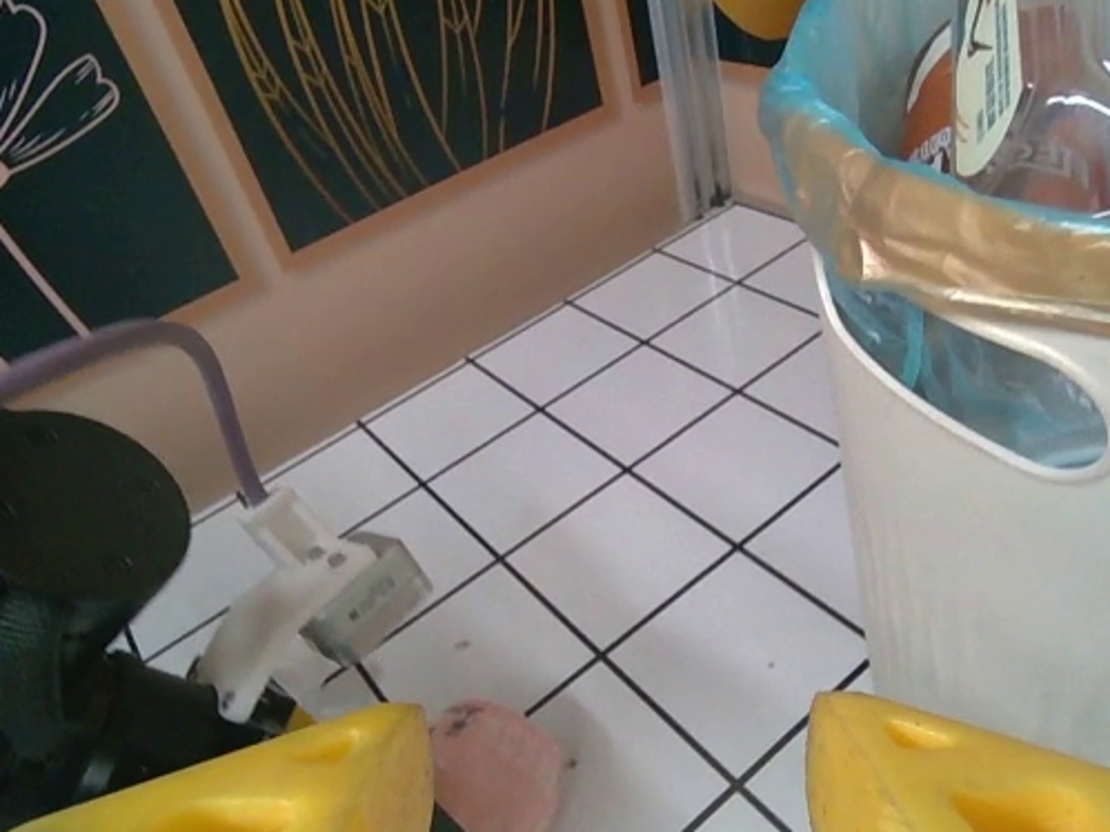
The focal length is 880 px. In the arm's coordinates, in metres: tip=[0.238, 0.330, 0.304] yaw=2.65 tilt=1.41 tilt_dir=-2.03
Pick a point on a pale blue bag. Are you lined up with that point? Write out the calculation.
Pale blue bag: at (841, 78)
Where the gripper would land if lowered vertically: below the image
Offset right in the image ≈ 0.065 m
Offset up in the image ≈ 0.181 m
Image right, in the arm's axes = (cos(yaw), sin(yaw)) = (cos(2.65), sin(2.65)) = (-0.882, 0.472)
Image up, in the arm's axes = (-sin(yaw), cos(yaw)) = (-0.472, -0.882)
Move = offset right × image right + offset up × image up = 0.065 × (-0.882, 0.472) + 0.181 × (-0.472, -0.882) = (-0.143, -0.129) m
Goal = tip + move = (0.238, 0.330) + (-0.143, -0.129) = (0.095, 0.201) m
Distance to move = √((-0.143)² + (-0.129)²) = 0.193 m
Lined up (within 0.02 m)? 0.193 ≥ 0.02, so no
